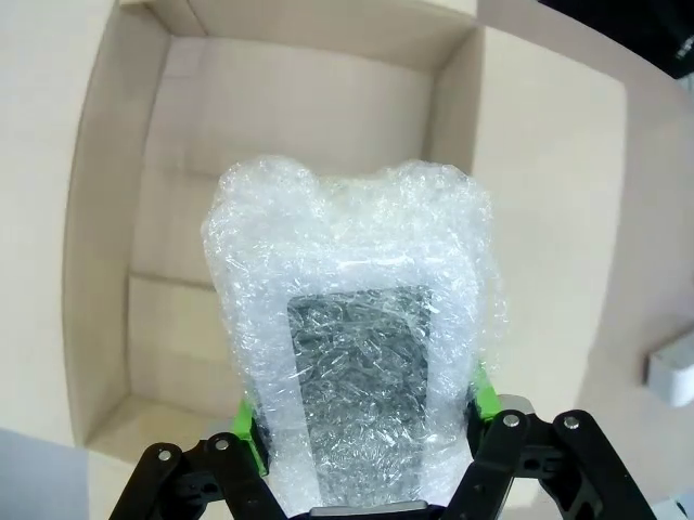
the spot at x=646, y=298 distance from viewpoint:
14.0 in.
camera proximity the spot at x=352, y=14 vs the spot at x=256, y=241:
The spot at x=256, y=241.
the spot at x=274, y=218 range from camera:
3.8 in.
